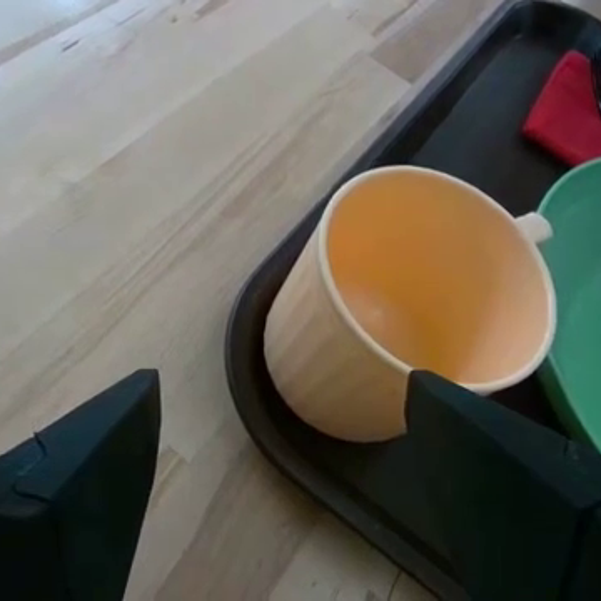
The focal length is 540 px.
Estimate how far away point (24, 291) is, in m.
0.243
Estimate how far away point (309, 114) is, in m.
0.336
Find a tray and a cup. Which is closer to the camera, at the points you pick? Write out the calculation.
Tray: pixel (451, 134), depth ~ 35.1 cm
Cup: pixel (418, 289), depth ~ 24.4 cm
Depths: 24.4 < 35.1
Closer to the camera: cup
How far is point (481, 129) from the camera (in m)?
0.361
